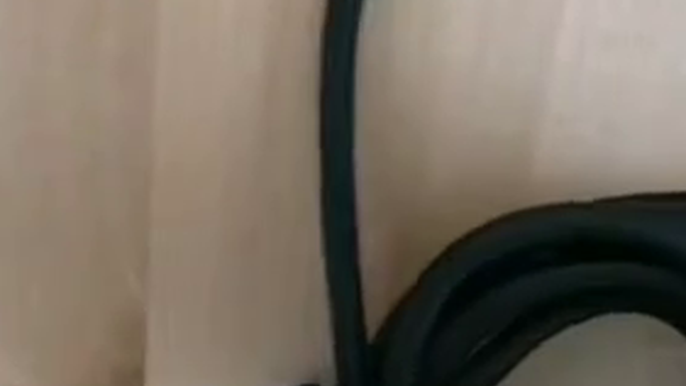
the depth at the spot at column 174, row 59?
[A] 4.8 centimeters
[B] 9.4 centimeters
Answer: [B] 9.4 centimeters
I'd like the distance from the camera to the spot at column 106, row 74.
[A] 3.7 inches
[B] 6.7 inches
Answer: [A] 3.7 inches
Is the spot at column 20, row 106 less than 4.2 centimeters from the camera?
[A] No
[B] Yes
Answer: [A] No
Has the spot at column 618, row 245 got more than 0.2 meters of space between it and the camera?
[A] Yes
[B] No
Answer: [B] No
